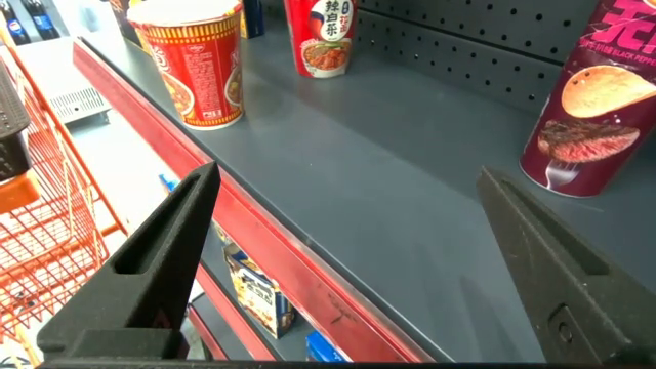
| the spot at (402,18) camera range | 46.4 cm |
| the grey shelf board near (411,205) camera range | 28.9 cm |
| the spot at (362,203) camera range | 29.1 cm |
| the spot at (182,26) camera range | 28.6 cm |
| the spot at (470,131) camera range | 36.2 cm |
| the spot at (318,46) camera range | 43.5 cm |
